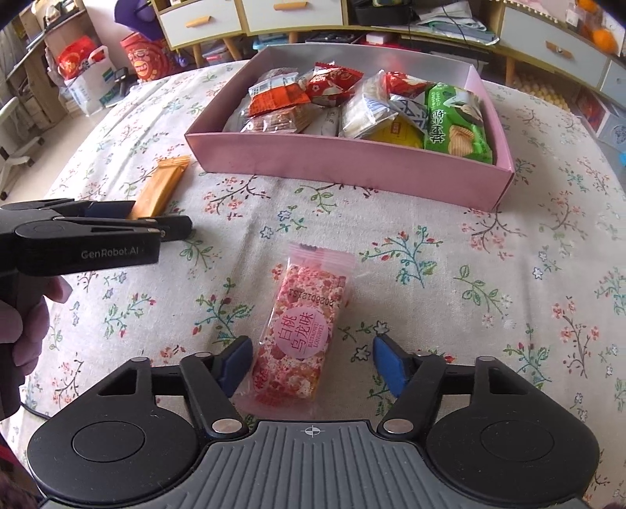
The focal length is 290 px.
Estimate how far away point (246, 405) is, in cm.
12.6
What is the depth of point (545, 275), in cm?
16.4
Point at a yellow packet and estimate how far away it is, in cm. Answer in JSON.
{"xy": [155, 195], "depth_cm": 21.9}
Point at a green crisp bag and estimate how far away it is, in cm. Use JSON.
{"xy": [455, 119], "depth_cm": 18.6}
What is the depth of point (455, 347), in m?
0.153
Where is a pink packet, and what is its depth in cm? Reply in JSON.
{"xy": [283, 379], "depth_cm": 12.3}
